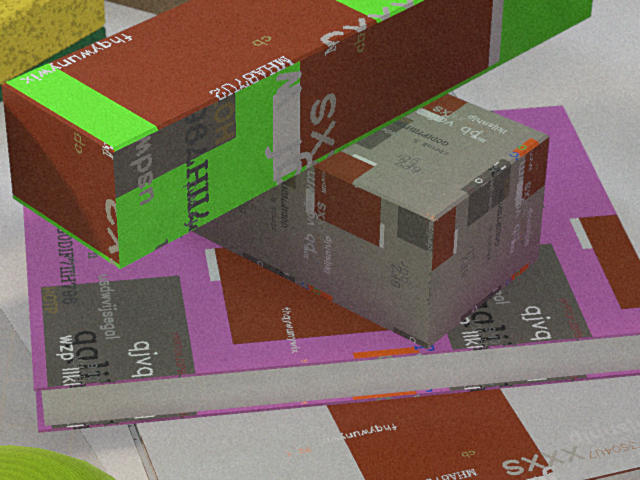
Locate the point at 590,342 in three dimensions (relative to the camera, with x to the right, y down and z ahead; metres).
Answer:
(0.077, 0.029, 0.549)

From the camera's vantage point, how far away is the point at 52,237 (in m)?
0.58

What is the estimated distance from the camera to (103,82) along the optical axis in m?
0.50

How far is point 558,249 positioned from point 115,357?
0.14 m

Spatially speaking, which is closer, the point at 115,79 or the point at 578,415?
the point at 115,79

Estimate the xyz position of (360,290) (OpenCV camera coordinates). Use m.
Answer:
(0.011, 0.014, 0.546)

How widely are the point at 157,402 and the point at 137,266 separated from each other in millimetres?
52

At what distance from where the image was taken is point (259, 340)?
543 mm

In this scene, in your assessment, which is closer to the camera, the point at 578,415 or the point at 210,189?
the point at 210,189

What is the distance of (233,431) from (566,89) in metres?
0.23

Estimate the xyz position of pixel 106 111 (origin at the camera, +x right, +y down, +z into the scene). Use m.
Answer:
(-0.054, -0.032, 0.486)

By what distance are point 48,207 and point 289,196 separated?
0.07 m

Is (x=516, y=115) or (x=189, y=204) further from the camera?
(x=516, y=115)

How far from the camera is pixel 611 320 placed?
1.812 feet

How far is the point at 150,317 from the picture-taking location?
55.1 centimetres

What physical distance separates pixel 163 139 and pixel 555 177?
172 millimetres

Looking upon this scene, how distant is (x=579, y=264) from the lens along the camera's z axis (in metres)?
0.57

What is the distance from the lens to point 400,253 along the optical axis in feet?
1.73

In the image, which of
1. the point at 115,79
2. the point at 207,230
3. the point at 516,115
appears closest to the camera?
the point at 115,79

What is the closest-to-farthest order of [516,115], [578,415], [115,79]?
[115,79], [578,415], [516,115]

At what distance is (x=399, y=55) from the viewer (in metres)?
0.54

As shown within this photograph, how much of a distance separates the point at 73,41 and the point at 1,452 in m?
0.30

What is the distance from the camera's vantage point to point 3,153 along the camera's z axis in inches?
26.36
